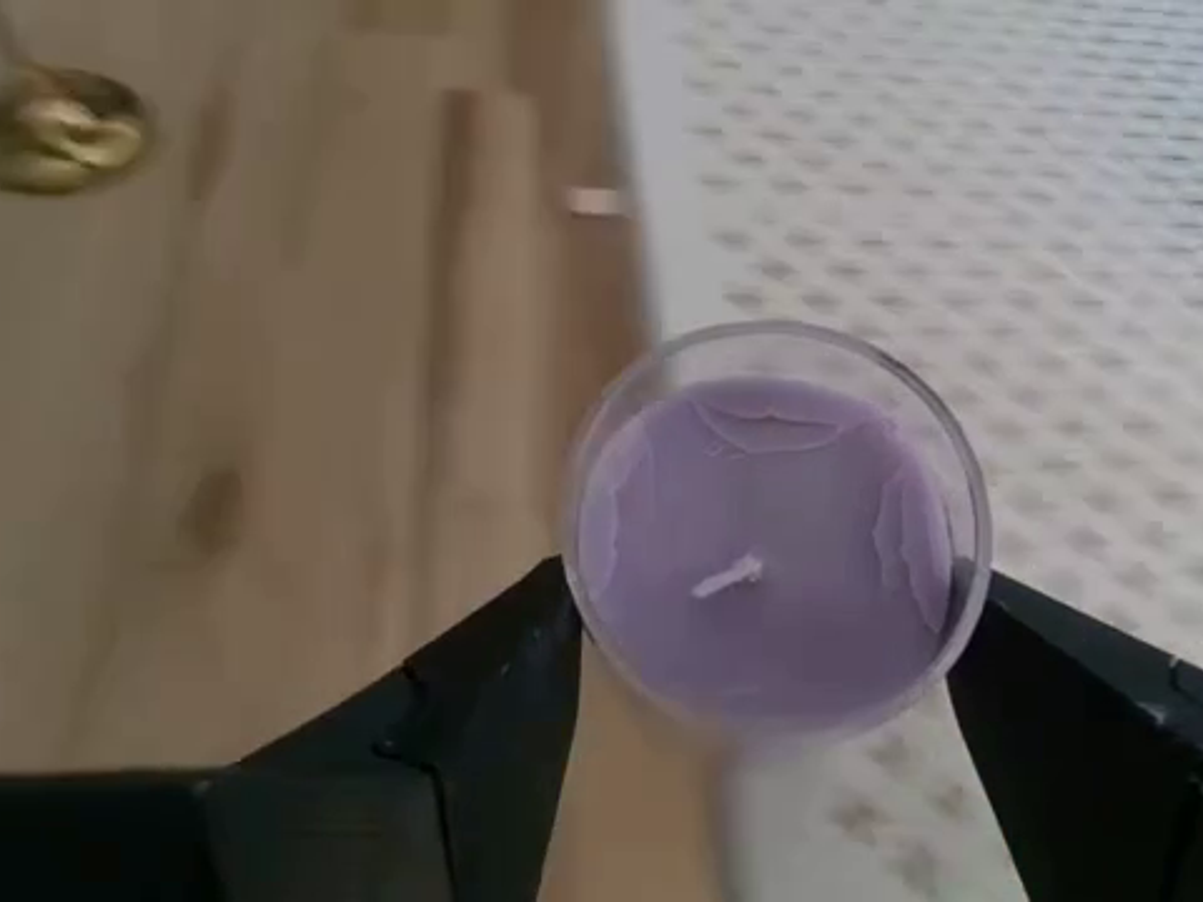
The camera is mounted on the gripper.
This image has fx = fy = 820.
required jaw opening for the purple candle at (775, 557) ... 52 mm
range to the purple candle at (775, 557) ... 100 mm
